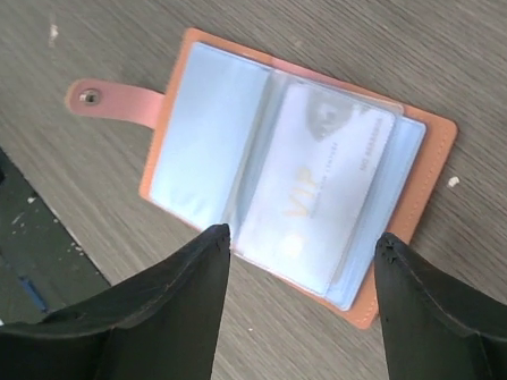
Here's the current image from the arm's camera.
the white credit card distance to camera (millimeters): 209
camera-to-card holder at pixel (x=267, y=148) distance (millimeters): 223
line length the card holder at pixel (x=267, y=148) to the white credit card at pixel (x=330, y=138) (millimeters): 34
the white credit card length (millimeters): 94
